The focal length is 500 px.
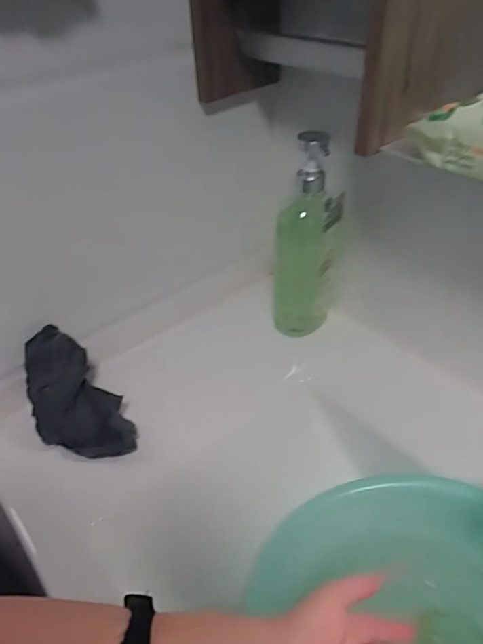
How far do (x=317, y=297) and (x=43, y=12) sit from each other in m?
0.459

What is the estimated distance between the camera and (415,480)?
1.762ft

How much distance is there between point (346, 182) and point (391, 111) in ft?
0.672

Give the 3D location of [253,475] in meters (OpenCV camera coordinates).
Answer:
(0.014, 0.182, 0.592)

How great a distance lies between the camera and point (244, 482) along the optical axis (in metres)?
0.588

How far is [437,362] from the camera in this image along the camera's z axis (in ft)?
2.091

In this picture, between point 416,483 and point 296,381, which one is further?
point 296,381

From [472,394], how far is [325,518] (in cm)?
23.1

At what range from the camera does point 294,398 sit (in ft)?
2.132

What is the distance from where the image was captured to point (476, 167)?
0.375 metres

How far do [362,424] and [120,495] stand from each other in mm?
300

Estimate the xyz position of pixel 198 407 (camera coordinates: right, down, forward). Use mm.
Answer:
(-55, 109, 636)

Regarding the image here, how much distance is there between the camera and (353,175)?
2.063 ft

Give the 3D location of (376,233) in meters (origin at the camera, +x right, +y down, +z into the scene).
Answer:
(0.176, -0.116, 0.654)

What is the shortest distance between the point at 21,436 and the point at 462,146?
56.6cm

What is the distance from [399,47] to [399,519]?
465mm

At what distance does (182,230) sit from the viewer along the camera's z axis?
68.4 centimetres

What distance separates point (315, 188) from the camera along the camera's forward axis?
624mm

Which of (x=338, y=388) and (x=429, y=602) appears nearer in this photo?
(x=429, y=602)

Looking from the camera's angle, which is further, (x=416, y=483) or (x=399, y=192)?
(x=399, y=192)

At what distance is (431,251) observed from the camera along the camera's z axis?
62.0cm
